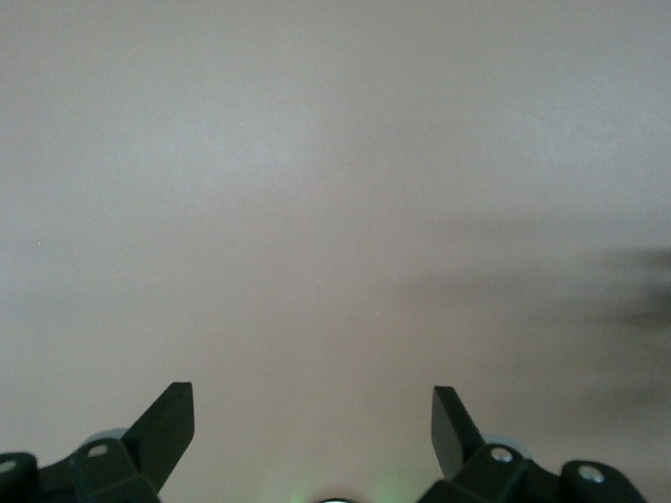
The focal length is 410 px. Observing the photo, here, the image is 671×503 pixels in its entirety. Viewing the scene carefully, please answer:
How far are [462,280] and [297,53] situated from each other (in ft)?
1.345

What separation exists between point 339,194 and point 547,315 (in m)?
0.365

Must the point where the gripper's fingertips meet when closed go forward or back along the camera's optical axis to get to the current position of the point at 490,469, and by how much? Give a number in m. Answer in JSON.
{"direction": "back", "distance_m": 0.064}

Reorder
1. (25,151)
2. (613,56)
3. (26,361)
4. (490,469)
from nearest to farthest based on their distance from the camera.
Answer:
(490,469), (613,56), (25,151), (26,361)

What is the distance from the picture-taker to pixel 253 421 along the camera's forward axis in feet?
2.203

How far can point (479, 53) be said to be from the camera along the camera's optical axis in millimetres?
562

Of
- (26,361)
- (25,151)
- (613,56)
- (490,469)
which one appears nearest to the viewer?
(490,469)

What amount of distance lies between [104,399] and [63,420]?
3.45 inches

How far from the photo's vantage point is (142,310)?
0.654 metres

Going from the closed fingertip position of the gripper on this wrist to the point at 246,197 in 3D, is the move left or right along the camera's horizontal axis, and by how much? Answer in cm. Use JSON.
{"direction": "left", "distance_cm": 12.9}

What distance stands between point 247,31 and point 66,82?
0.938 ft

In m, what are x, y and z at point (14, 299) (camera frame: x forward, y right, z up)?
(0.665, -0.536, -0.071)

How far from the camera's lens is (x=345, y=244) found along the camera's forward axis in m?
0.616

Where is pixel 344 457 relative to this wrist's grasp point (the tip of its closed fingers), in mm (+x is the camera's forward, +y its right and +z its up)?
(507, 20, -272)

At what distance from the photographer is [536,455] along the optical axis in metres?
0.646

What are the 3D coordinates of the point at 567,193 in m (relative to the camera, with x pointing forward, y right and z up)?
(0.584, 0.331, 0.091)

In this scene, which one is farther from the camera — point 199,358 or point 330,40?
point 199,358

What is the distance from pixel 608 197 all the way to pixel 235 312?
583mm

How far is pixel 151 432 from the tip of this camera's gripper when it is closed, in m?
0.064

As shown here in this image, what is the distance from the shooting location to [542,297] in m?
0.609

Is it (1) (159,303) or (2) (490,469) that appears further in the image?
(1) (159,303)

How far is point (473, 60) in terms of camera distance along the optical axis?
1.851ft

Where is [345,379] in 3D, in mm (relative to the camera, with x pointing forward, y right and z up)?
(649, 11, -198)

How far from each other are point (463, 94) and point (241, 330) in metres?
0.486

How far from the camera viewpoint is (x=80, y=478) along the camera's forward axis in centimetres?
9.7

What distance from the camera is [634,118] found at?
0.562 metres
